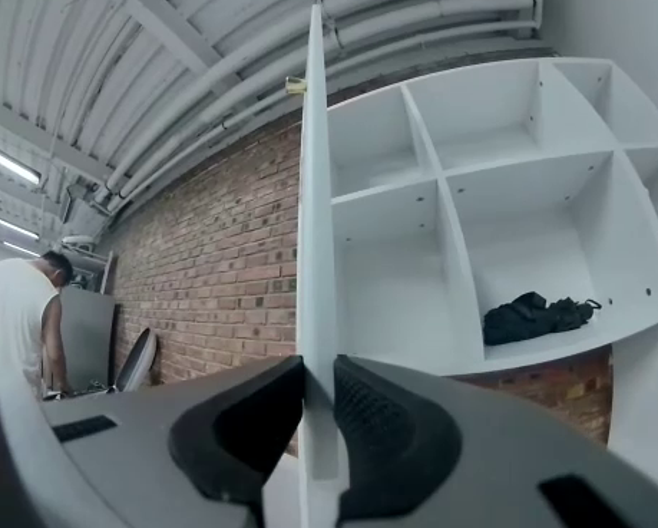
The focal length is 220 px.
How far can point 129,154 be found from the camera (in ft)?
3.749

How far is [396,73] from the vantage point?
874 millimetres

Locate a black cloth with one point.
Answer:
(539,313)

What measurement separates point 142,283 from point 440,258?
1.855 metres

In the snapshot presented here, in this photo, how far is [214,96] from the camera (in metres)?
1.153

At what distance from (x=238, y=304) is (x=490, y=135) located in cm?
111.3

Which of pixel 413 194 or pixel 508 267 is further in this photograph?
pixel 508 267

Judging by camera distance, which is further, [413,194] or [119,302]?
[119,302]

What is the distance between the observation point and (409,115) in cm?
47.1

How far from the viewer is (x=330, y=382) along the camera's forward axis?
0.107 meters

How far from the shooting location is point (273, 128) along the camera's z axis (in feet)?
3.717

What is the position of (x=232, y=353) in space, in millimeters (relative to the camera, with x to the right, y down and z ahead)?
(-388, 372, 809)

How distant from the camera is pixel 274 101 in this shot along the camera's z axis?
39.42 inches

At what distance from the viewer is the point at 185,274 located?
42.47 inches

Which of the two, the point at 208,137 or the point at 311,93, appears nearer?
the point at 311,93

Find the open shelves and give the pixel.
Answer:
[528,203]

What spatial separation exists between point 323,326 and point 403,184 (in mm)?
347

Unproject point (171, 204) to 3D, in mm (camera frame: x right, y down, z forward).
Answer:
(-1231, -456, 1416)

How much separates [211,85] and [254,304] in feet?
3.793
